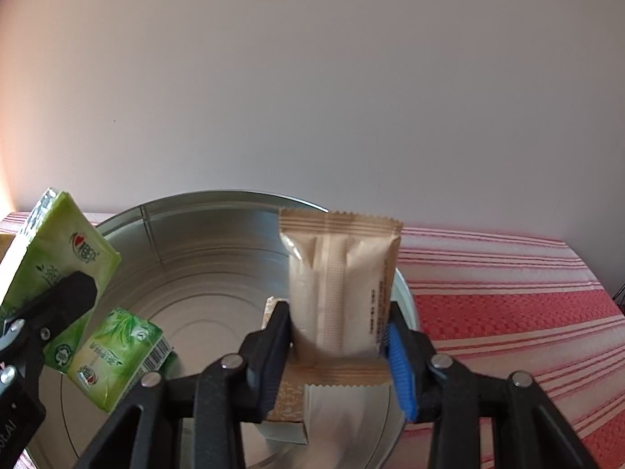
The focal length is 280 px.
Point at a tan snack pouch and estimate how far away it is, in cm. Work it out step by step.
Position in the image: (343, 255)
Edge pixels: (329, 366), (341, 213)
Size in the image = √((341 - 329)² + (366 - 213)²) = 153 px
Physical size ≈ 6.1 cm
Distance = focal length × physical size / size in the image = 280 × 6.1 / 153 = 11.2 cm
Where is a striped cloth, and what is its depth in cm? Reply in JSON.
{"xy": [502, 302], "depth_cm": 22.9}
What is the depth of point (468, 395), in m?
0.060
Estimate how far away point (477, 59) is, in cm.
22.0
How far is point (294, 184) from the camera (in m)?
0.308
